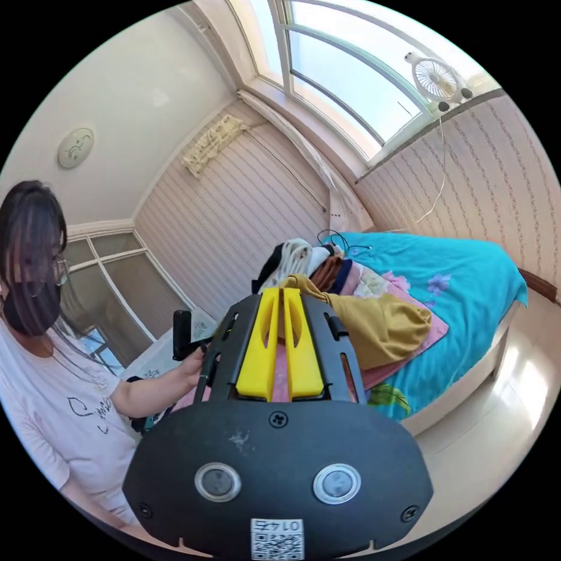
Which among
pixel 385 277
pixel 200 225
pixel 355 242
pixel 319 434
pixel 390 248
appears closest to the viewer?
pixel 319 434

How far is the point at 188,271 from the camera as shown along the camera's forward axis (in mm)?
2652

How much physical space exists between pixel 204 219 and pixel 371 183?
2.492m

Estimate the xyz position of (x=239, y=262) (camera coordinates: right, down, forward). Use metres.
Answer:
(-0.644, -0.293, 2.566)

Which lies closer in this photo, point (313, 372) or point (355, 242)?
point (313, 372)

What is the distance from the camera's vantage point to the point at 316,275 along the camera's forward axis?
1064 millimetres

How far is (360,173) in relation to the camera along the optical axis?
6.417 feet

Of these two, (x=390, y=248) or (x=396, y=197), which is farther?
(x=396, y=197)

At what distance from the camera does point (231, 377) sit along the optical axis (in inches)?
2.34

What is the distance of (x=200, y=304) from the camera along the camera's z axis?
2.806 m

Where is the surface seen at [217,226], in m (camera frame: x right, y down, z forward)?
(-0.972, -0.842, 2.434)

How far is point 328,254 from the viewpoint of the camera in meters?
1.077

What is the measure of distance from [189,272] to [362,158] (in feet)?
10.736

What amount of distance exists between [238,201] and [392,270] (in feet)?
7.376

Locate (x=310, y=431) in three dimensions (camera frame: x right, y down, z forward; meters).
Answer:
(0.009, 0.047, 0.038)

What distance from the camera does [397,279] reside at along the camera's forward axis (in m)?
0.829

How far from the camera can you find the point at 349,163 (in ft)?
6.345

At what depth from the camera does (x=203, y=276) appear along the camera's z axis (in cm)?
265.9

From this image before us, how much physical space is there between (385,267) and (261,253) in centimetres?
185.5

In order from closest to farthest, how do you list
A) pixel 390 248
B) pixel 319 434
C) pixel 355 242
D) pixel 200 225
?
pixel 319 434
pixel 390 248
pixel 355 242
pixel 200 225

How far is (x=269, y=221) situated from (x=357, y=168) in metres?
1.518

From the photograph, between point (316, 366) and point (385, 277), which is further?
point (385, 277)

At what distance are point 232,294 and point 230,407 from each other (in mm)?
2793
